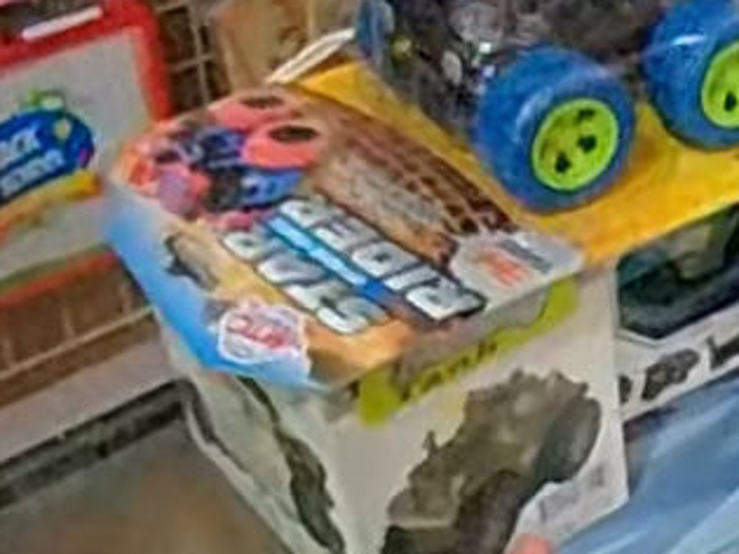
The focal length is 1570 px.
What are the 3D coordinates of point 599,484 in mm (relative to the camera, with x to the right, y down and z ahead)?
(64, 58, 435)

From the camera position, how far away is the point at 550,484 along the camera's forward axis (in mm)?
422

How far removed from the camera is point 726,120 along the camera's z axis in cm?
40.3

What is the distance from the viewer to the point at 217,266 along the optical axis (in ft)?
1.323

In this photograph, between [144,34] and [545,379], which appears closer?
[545,379]

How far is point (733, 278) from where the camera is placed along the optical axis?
472 millimetres

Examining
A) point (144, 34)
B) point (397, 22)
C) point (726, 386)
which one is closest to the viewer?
point (397, 22)

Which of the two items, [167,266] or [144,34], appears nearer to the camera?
[167,266]

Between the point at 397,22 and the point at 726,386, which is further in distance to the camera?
the point at 726,386

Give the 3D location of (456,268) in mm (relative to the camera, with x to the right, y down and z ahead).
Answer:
(21, -2, 380)

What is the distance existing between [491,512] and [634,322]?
84mm

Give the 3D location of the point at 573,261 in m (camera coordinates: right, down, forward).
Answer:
(0.049, -0.004, 0.379)

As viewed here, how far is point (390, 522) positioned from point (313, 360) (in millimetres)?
53

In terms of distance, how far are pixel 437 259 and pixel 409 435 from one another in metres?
0.043

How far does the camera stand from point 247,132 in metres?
0.451

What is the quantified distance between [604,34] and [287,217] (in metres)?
0.095

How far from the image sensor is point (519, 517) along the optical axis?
0.420 meters

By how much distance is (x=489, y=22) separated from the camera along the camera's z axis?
1.267 feet

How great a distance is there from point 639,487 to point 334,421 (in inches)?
4.68

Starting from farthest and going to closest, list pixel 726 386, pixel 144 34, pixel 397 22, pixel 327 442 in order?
pixel 144 34
pixel 726 386
pixel 397 22
pixel 327 442

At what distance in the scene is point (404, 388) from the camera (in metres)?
0.376

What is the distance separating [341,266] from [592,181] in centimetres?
6.7

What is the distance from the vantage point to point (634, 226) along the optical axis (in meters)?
0.388
